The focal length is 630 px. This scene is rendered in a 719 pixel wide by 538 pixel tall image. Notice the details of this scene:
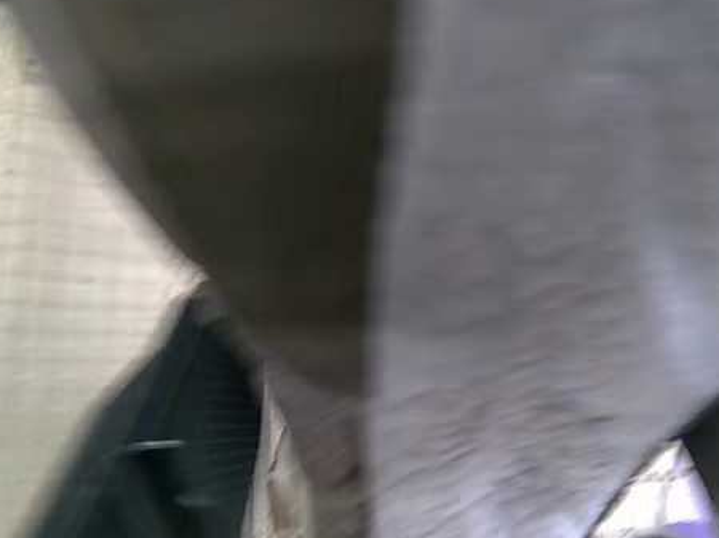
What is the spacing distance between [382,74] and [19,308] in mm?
282

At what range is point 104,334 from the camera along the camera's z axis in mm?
301

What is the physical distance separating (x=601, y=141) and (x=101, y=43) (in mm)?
49

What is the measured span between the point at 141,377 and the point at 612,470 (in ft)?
0.18

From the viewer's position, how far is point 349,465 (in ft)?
0.23

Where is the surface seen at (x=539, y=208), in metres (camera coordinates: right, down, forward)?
(0.018, -0.006, 0.062)

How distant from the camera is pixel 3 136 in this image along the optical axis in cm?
31.3

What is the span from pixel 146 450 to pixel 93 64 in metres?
0.04

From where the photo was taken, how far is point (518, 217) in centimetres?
6.3

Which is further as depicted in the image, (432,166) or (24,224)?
(24,224)

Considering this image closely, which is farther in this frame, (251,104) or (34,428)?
(34,428)

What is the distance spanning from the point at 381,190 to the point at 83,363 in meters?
0.27

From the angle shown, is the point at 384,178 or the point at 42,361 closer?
the point at 384,178

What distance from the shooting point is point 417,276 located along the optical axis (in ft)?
0.22

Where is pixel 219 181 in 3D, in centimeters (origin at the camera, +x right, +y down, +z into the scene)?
(-1.4, -0.9, 6.6)

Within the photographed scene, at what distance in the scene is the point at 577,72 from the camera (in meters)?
0.06

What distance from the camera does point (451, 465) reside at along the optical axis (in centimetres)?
6.8

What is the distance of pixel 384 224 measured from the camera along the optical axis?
0.06 metres

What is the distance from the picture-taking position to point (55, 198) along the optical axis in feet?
1.03

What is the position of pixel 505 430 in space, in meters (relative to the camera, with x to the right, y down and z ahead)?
(0.016, 0.017, 0.066)
